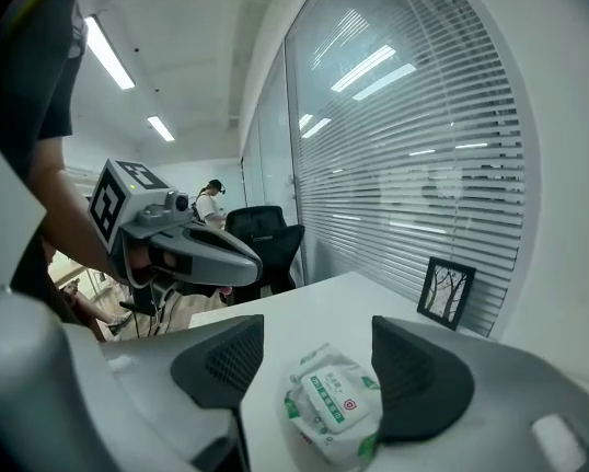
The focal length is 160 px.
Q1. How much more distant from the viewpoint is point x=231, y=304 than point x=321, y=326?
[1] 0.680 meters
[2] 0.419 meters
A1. [1] 0.680 meters

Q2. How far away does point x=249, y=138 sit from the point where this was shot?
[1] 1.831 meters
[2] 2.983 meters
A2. [2] 2.983 meters

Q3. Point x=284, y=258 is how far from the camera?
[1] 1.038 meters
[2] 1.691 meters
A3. [1] 1.038 meters

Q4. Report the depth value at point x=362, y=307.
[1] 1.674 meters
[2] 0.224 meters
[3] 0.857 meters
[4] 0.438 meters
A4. [4] 0.438 meters

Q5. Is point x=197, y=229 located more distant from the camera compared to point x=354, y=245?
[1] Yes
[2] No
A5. [2] No

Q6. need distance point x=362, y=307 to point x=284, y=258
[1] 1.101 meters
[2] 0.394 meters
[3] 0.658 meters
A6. [3] 0.658 meters

